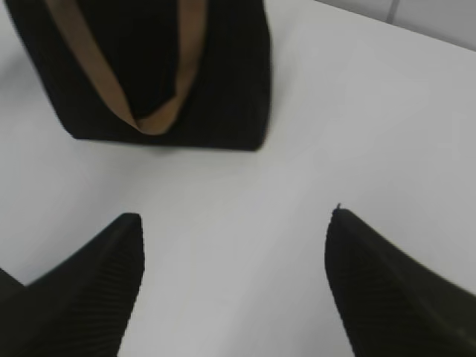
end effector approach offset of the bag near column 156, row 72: 10.6 inches
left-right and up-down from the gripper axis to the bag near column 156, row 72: left 2.9 inches; up 0.3 inches
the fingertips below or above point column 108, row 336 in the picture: above
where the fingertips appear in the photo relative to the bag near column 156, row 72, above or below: below
